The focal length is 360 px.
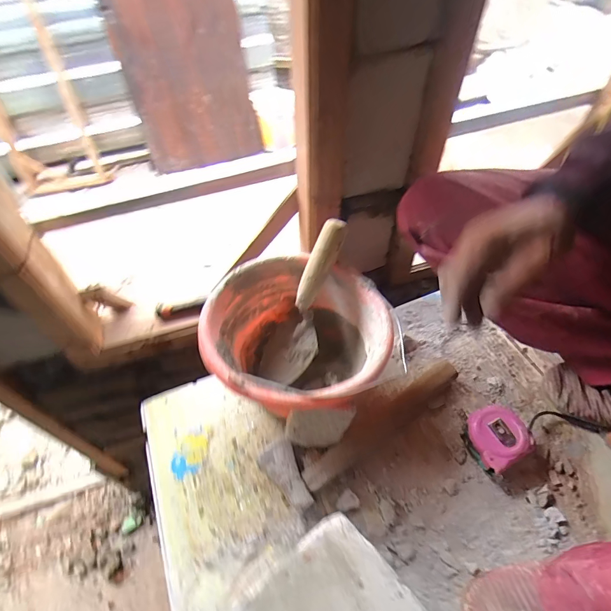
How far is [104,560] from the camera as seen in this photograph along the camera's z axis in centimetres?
106.8

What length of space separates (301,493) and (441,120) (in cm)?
57.0

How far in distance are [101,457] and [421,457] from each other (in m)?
0.871

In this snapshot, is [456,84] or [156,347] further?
[156,347]

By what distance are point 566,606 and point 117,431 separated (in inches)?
35.05

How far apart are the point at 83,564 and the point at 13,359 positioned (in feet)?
2.758

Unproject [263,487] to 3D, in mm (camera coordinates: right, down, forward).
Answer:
(-57, 247, 482)

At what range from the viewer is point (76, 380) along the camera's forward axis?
70.0cm

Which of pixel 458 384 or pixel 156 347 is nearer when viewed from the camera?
pixel 458 384

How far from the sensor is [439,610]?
39.7 cm

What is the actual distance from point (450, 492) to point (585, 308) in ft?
0.948

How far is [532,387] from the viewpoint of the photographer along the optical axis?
56.9cm

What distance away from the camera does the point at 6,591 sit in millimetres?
1048

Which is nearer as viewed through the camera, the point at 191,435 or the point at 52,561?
the point at 191,435

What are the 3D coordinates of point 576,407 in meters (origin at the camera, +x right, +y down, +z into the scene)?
(0.395, 0.149, 0.519)

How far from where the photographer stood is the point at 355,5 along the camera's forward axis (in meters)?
0.381

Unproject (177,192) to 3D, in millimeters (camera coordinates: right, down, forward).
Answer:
(-209, -185, 582)

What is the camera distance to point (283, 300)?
22.98 inches

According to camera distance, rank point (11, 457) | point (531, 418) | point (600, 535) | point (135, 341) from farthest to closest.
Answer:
point (11, 457), point (135, 341), point (531, 418), point (600, 535)

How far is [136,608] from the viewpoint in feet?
3.294

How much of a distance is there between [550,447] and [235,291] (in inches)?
19.88

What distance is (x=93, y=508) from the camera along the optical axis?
45.32 inches

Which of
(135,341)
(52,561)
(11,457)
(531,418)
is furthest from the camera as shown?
(11,457)
